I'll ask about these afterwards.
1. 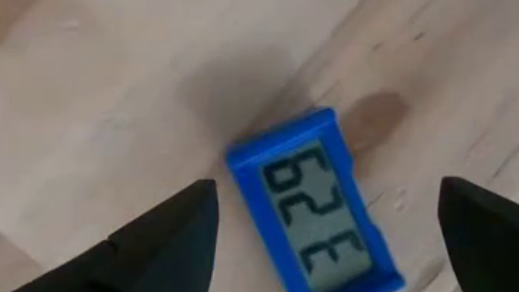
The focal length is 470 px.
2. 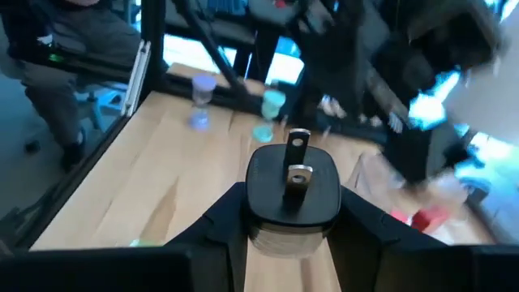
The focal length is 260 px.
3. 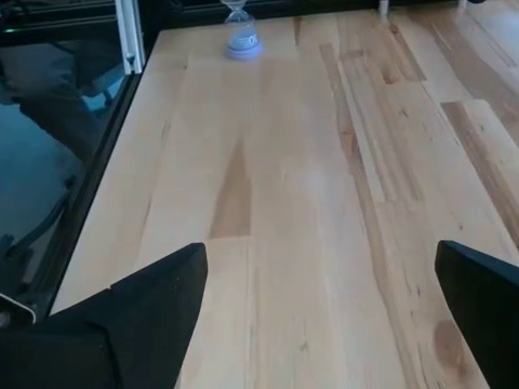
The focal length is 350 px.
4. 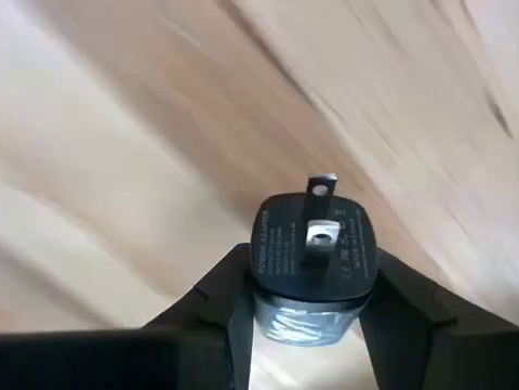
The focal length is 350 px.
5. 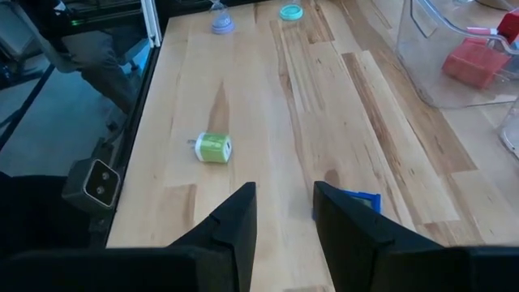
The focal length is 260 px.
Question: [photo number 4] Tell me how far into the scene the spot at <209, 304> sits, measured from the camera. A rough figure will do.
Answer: It's about 7 cm away.

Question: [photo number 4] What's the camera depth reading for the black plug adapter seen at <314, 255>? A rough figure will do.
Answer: 8 cm.

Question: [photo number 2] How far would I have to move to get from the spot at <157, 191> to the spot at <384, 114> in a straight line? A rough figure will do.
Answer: I'd say 32 cm.

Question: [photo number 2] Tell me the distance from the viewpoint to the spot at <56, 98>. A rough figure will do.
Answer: The camera is 100 cm from the spot at <56, 98>.

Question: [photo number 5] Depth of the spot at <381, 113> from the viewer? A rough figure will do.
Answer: I'd estimate 34 cm.

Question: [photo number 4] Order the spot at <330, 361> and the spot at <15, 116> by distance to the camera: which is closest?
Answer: The spot at <15, 116> is nearer.

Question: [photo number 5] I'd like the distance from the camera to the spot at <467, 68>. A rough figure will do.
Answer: 33 cm or so.

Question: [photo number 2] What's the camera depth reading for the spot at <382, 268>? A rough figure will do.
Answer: That's 6 cm.

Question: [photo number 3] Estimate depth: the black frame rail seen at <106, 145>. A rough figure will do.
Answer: Approximately 35 cm.

